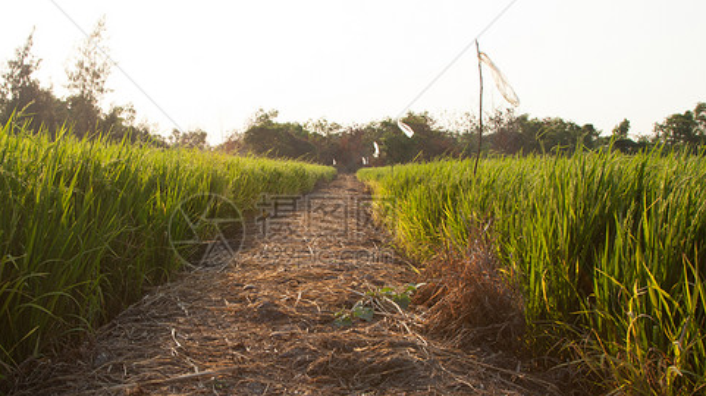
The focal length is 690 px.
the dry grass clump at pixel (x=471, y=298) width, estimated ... 0.52 meters
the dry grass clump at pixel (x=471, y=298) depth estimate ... 2.99 meters
